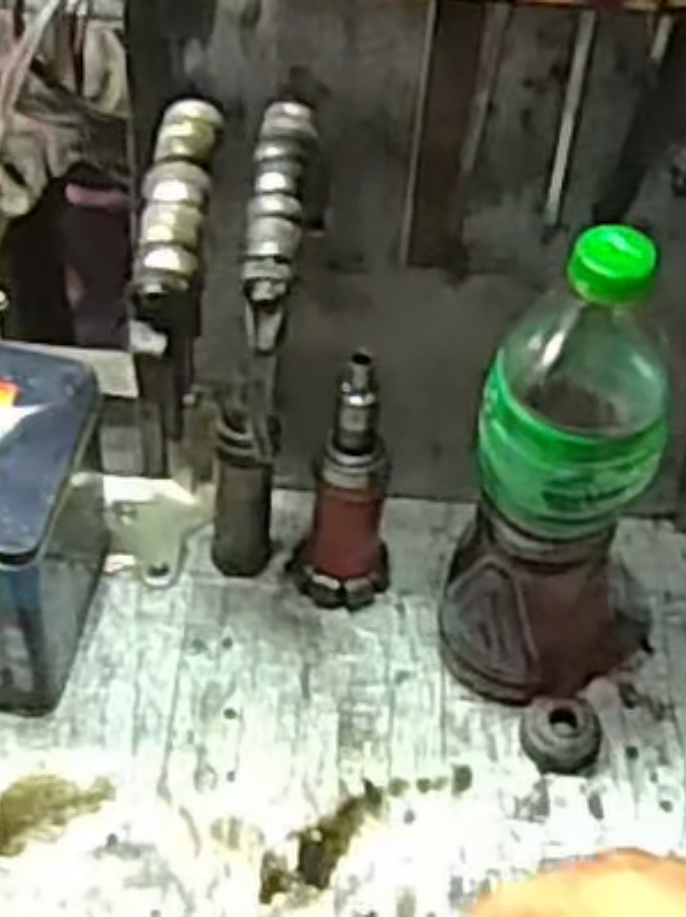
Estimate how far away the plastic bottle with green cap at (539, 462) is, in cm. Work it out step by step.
Endpoints: (584, 229), (533, 701)
Actual span ~ 21.2 cm
Span in pixels = sqrt((584 - 533)**2 + (701 - 229)**2) = 475 px
Focal length ~ 1480 px
Distance from the camera = focal length * actual span / span in pixels = 1480 * 21.2 / 475 = 66.1 cm
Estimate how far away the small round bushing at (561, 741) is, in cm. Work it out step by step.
Endpoints: (519, 736), (602, 736)
Actual span ~ 4.1 cm
Span in pixels = 602 - 519 = 83 px
Distance from the camera = focal length * actual span / span in pixels = 1480 * 4.1 / 83 = 73.1 cm
